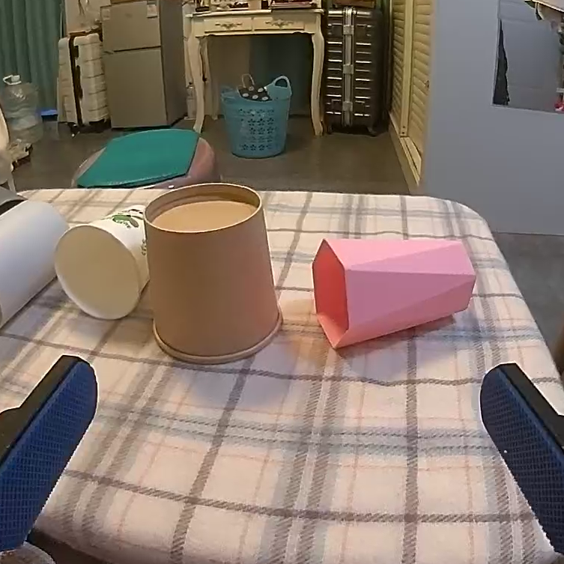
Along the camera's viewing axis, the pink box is 0.262 m out.
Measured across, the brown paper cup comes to 0.073 m.
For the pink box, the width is 0.057 m.
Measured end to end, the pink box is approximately 0.106 m.
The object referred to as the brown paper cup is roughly 0.117 m long.
